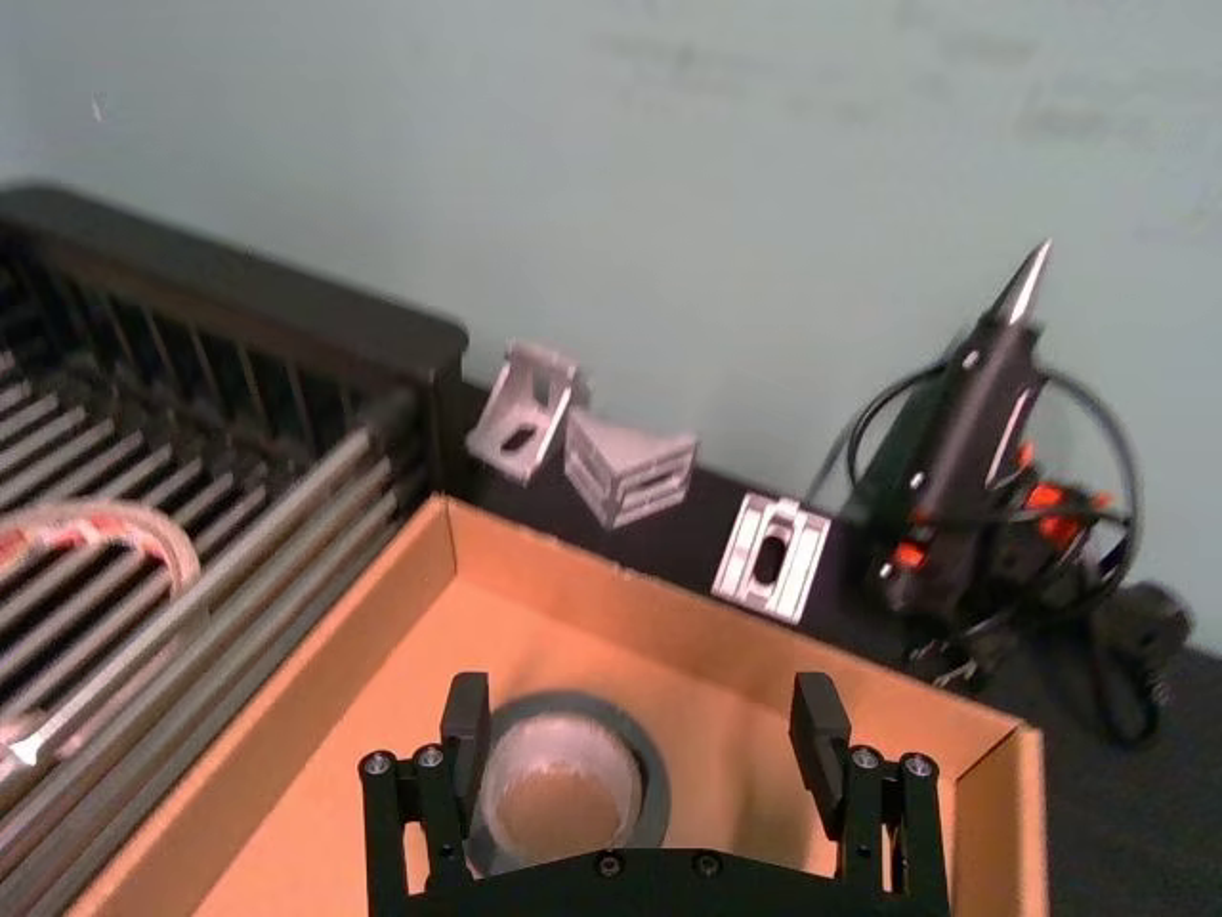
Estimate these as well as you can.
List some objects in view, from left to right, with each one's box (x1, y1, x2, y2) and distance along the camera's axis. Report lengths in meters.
1. cardboard box: [73, 497, 1048, 917], 0.214 m
2. silver metal bracket: [466, 342, 588, 485], 0.346 m
3. silver metal bracket: [565, 407, 699, 527], 0.292 m
4. silver metal bracket: [712, 493, 831, 625], 0.287 m

